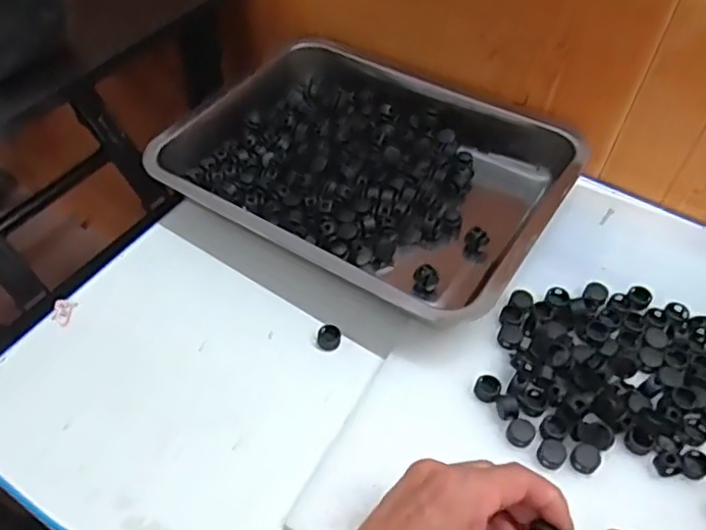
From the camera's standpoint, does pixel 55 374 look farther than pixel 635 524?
Yes

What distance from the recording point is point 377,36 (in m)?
0.641

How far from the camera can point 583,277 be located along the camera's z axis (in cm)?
50.6

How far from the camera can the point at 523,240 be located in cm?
47.5

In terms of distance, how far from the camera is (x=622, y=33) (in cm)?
51.1

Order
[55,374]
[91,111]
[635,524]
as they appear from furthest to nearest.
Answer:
1. [91,111]
2. [55,374]
3. [635,524]

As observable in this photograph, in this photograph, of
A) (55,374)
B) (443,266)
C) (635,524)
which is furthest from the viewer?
(443,266)

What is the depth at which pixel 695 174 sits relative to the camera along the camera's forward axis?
0.552m

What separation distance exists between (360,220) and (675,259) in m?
0.251

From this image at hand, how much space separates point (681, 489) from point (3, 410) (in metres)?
0.446

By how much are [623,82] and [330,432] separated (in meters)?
0.363

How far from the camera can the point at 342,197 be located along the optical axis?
21.23 inches

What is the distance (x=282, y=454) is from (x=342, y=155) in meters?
0.261

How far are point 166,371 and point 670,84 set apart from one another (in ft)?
1.438

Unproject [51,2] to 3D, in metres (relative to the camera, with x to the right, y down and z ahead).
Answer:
(-0.231, -0.201, 0.491)

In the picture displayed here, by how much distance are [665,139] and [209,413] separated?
42.1 cm

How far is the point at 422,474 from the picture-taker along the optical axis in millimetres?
349

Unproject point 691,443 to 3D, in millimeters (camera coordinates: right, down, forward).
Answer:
(218, 115, 429)

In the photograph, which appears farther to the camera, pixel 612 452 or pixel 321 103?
pixel 321 103

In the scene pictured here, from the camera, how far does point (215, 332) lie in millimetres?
484

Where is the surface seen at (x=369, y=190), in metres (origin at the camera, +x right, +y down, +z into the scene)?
(0.014, -0.063, 0.551)

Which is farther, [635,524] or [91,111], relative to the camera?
[91,111]

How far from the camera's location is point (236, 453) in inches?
16.77
